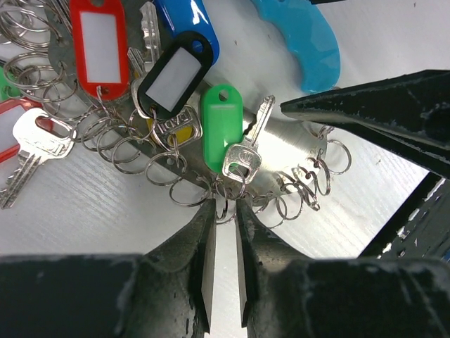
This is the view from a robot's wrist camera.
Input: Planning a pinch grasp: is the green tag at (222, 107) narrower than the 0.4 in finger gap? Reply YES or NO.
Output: NO
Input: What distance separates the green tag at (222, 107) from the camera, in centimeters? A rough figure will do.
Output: approximately 15 cm
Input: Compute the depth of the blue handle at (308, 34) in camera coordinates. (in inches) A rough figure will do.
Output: approximately 6 in
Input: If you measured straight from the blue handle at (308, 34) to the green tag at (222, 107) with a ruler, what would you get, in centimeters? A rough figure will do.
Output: approximately 6 cm
